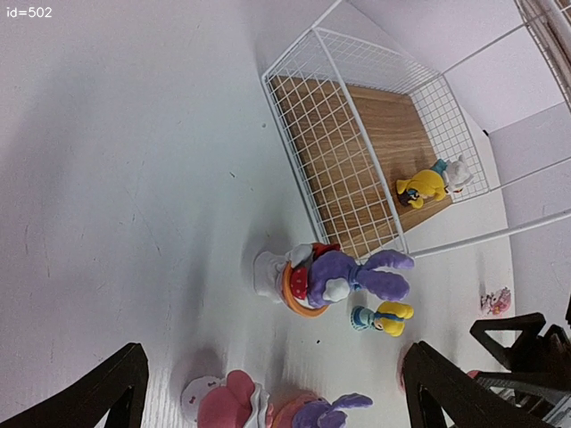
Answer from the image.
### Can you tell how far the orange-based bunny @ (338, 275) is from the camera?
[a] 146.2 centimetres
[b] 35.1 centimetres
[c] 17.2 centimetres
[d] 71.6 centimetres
c

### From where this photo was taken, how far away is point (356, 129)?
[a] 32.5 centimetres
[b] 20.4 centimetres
a

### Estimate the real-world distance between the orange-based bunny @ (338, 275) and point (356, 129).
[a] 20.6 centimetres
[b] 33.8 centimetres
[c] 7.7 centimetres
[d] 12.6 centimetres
a

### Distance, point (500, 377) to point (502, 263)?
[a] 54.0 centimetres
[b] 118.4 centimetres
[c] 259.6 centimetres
a

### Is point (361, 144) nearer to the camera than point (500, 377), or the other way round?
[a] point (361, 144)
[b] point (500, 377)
b

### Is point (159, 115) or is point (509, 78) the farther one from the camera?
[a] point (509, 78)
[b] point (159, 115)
a

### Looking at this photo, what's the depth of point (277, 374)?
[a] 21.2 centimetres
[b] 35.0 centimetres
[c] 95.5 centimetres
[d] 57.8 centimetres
a

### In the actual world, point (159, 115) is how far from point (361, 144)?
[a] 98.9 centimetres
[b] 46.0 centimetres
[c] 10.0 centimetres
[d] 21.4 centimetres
d

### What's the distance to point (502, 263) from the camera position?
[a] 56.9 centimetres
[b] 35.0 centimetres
a

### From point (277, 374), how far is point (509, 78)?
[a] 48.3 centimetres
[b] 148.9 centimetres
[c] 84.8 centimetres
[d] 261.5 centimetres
c

